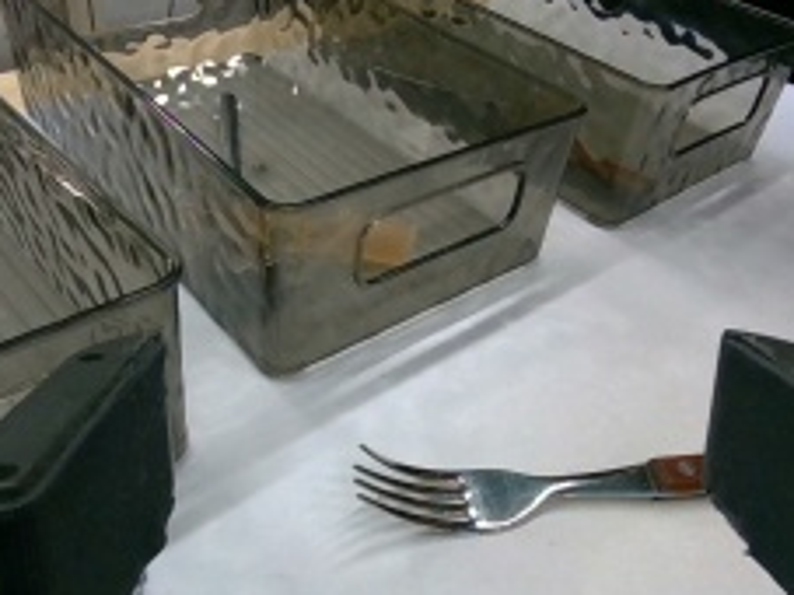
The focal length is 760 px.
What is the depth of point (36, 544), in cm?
6.4
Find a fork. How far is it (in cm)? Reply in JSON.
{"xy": [477, 498], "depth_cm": 25.0}
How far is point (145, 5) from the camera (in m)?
0.431
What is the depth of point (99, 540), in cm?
7.5
